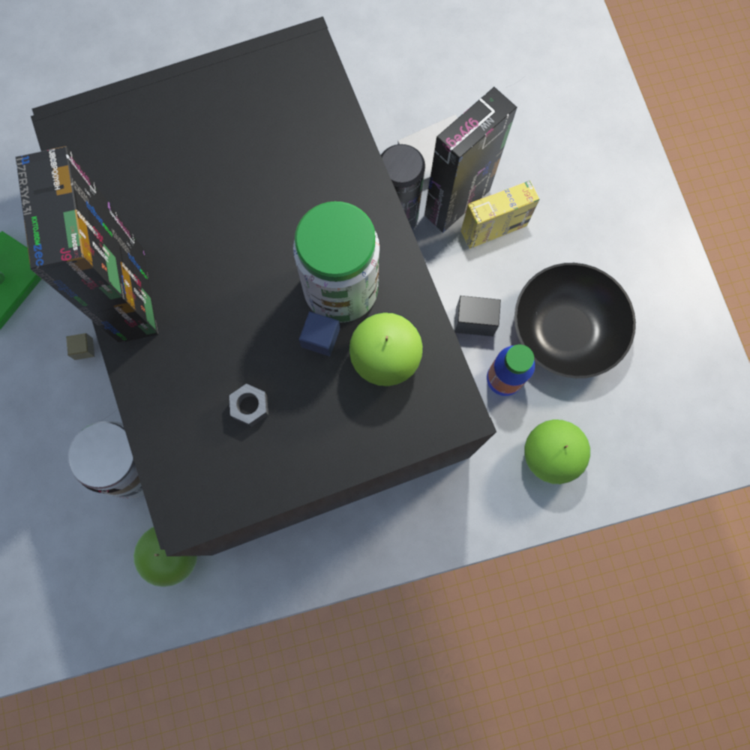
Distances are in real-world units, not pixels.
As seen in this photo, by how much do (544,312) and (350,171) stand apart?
31.2cm

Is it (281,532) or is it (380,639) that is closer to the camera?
(281,532)

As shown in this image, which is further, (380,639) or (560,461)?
(380,639)

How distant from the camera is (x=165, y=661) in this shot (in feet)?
5.018

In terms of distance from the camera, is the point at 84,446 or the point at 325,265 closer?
the point at 325,265

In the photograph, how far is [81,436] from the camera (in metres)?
0.772

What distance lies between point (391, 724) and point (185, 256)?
1156 millimetres

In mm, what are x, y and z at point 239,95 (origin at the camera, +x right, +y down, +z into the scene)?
(-140, -289, 765)

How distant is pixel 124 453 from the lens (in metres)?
0.768

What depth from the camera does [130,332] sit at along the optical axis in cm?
68.2

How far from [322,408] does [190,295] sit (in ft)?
0.557

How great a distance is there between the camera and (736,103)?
184.0 centimetres

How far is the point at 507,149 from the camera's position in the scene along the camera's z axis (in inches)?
38.07

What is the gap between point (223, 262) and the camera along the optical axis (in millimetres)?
722

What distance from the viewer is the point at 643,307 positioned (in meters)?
0.917

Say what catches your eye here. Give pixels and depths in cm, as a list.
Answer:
- cube (80, 346): 87.7 cm
- block (319, 334): 67.6 cm

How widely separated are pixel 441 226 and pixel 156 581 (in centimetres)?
53.2

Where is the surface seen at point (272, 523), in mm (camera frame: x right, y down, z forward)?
(-101, 146, 729)
